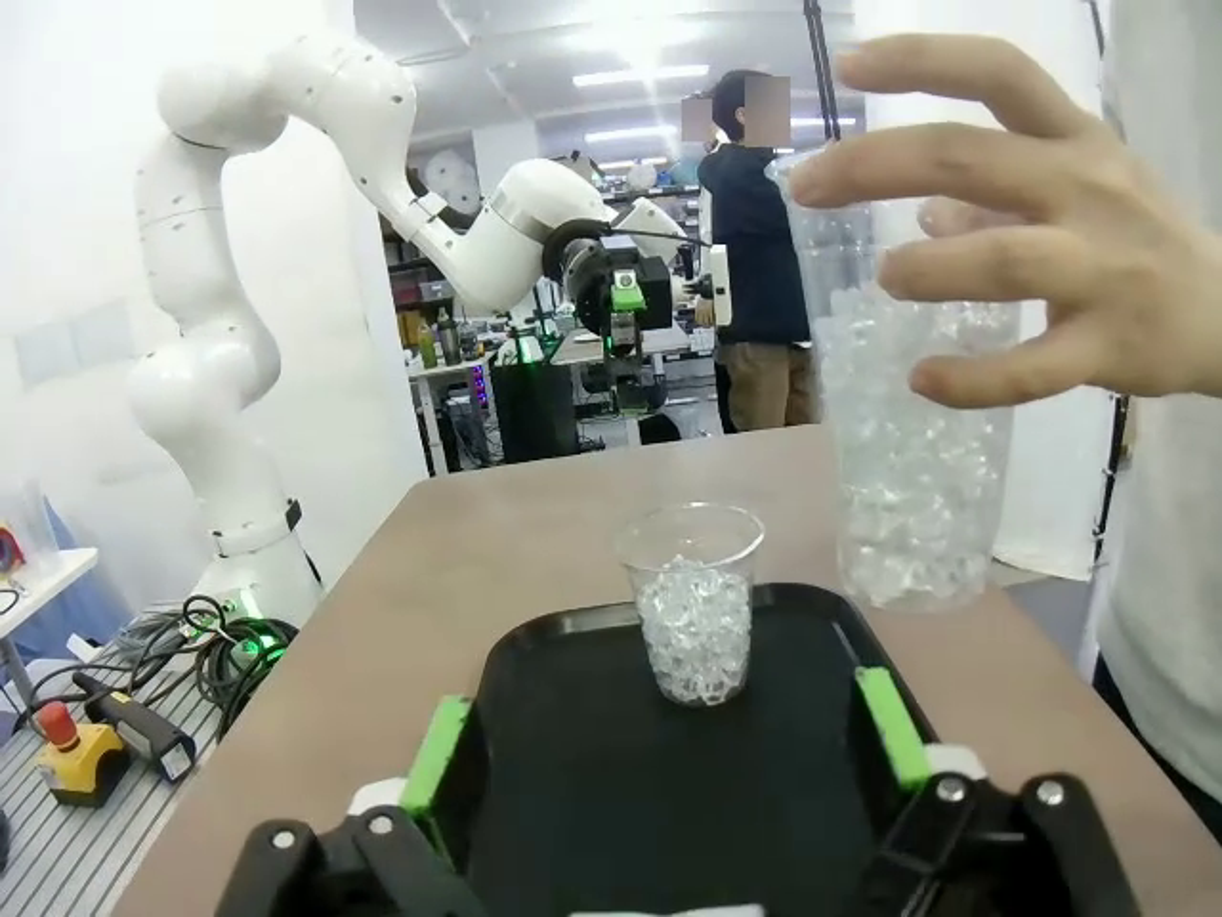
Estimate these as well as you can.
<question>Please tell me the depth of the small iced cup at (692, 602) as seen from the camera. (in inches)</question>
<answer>Estimated at 14.9 inches.</answer>
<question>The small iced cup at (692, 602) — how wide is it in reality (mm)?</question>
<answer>Around 67 millimetres, I'd say.</answer>
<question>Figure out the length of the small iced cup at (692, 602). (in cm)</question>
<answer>12.2 centimetres or so.</answer>
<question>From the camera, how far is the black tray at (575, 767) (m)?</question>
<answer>About 0.362 metres from the camera.</answer>
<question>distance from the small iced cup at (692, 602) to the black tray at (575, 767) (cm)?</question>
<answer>It comes to 11.2 centimetres.</answer>
